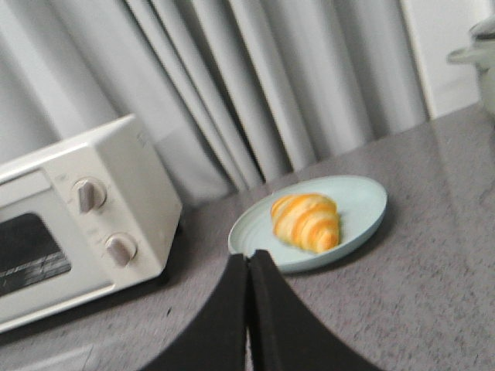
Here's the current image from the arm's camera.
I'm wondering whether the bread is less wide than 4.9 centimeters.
no

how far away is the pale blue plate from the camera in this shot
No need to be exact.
around 48 centimeters

